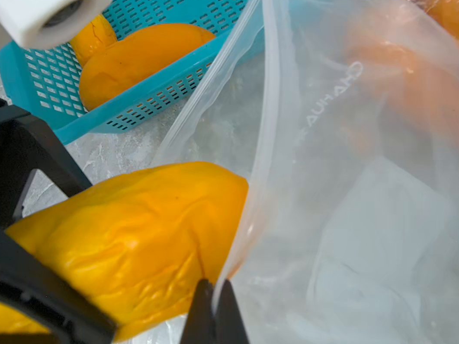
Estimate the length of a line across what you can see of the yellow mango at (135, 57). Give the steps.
Physical span ~ 13.0 cm
Edge pixels: (79, 90), (192, 25)
Span in the image = sqrt((192 - 79)**2 + (90 - 25)**2) = 130 px
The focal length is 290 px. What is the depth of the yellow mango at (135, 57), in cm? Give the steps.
Depth = focal length * physical span / span in the image = 290 * 13.0 / 130 = 29.0 cm
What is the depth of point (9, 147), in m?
0.140
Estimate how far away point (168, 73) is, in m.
0.232
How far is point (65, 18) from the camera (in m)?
0.096
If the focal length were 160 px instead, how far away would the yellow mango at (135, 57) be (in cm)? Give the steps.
Depth = focal length * physical span / span in the image = 160 * 13.0 / 130 = 16.0 cm
